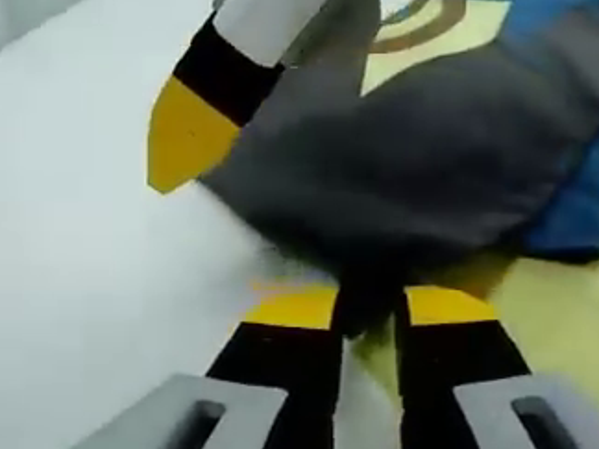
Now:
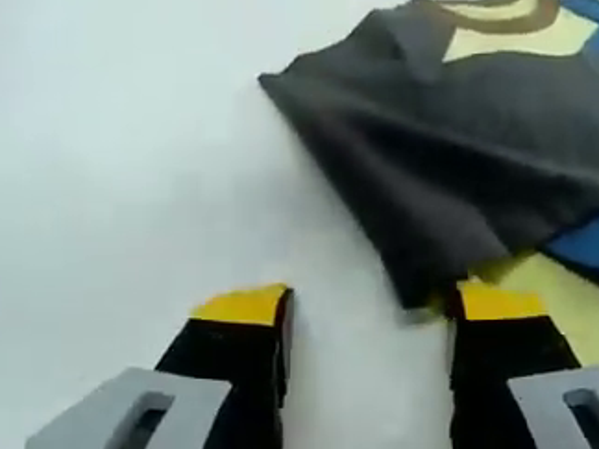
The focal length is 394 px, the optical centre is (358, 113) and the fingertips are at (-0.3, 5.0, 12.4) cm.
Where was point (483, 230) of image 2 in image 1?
[444, 245]
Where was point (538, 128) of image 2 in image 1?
[473, 127]
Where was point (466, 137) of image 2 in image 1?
[404, 160]
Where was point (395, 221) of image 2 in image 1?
[358, 262]
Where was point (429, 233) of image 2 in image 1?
[393, 264]
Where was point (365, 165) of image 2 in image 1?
[310, 219]
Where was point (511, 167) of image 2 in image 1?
[456, 174]
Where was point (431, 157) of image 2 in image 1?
[375, 191]
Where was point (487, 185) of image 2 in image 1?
[437, 200]
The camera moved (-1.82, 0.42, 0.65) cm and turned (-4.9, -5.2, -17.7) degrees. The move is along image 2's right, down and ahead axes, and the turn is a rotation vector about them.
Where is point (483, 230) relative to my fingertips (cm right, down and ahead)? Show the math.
Match in image 1: (444, 245)
Lens distortion: too large to triangulate
Estimated depth ≈ 14.2 cm
Right of the camera ≈ 4.8 cm
Down from the camera ≈ 4.5 cm
Offset = (right, down, depth) - fingertips = (4.8, 4.5, 14.2) - (-0.3, 5.0, 12.4) = (5.1, -0.5, 1.8) cm
Between the fingers? no
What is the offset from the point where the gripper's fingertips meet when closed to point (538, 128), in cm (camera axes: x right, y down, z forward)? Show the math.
Match in image 1: (473, 127)
Lens distortion: too large to triangulate
Estimated depth ≈ 18.6 cm
Right of the camera ≈ 9.2 cm
Down from the camera ≈ 0.8 cm
Offset = (right, down, depth) - fingertips = (9.2, 0.8, 18.6) - (-0.3, 5.0, 12.4) = (9.5, -4.2, 6.2) cm
Between the fingers? no
